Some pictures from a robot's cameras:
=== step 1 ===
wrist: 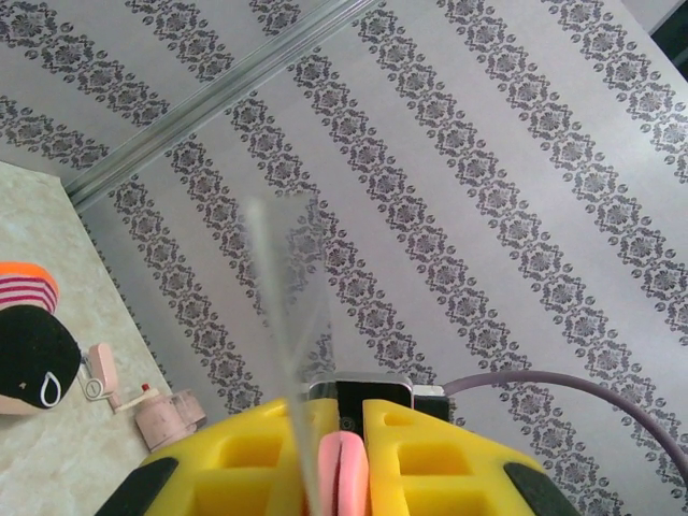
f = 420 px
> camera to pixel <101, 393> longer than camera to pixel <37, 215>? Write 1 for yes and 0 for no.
0
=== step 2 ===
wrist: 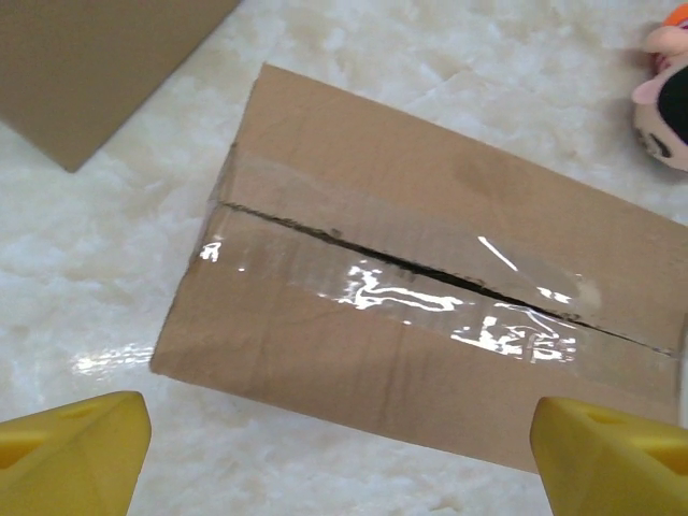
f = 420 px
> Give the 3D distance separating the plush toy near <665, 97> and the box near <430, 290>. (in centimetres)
About 34.0cm, straight-line.
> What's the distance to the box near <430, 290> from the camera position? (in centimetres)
Close to 17.9cm.
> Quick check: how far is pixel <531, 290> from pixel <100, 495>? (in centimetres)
~17.3cm
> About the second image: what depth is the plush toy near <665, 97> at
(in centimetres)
36.0cm, roughly.
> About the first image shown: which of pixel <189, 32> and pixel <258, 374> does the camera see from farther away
Pixel <258, 374>, by depth.
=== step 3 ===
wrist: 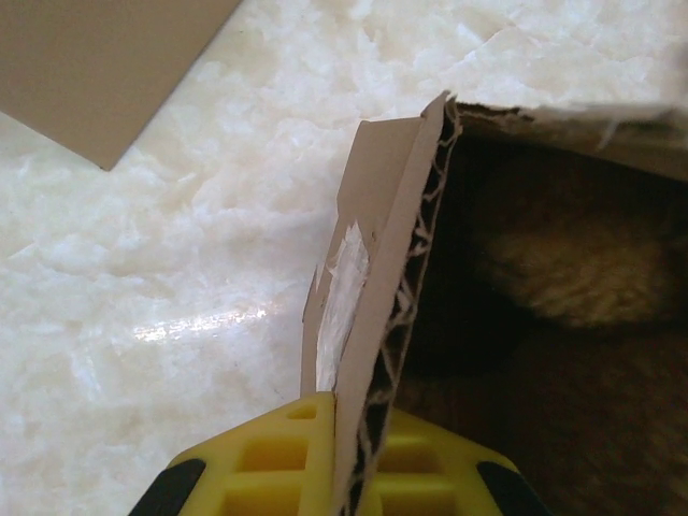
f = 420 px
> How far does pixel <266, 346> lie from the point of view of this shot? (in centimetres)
It's about 32.1cm away.
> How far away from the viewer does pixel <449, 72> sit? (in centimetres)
Pixel <449, 72> sits about 34.5cm away.
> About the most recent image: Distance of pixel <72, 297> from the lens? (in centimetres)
I'd say 31.1cm.
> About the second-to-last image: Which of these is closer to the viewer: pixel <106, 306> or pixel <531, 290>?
Pixel <531, 290> is nearer.
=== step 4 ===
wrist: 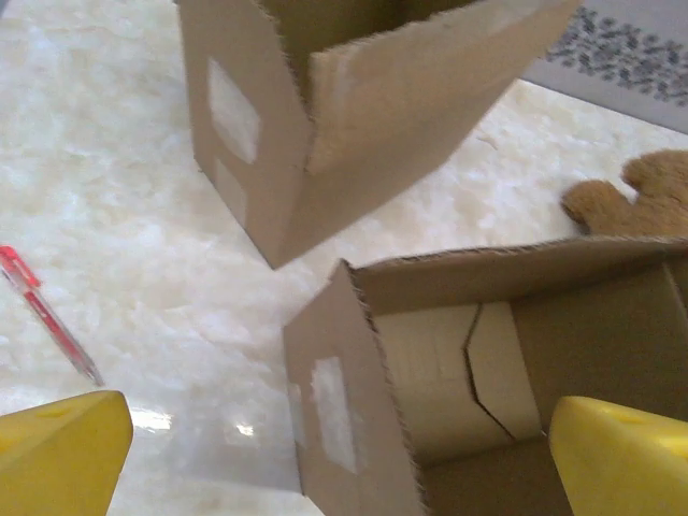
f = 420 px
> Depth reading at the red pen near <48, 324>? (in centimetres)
Estimated at 31.6cm.
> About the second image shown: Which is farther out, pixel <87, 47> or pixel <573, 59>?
That's pixel <573, 59>.
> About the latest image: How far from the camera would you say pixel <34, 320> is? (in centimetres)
I'd say 31.7cm.
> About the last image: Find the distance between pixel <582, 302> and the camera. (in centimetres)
Estimated at 34.2cm.
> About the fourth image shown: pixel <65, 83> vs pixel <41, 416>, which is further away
Pixel <65, 83> is further away.
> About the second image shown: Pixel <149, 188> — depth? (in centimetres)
Pixel <149, 188> sits about 32.0cm away.
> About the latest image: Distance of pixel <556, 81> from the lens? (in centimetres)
54.7cm or so.
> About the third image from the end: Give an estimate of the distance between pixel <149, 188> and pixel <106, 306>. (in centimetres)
About 9.3cm, straight-line.
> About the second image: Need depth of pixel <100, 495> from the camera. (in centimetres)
I'd estimate 7.7cm.
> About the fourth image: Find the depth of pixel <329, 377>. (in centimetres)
Close to 21.3cm.
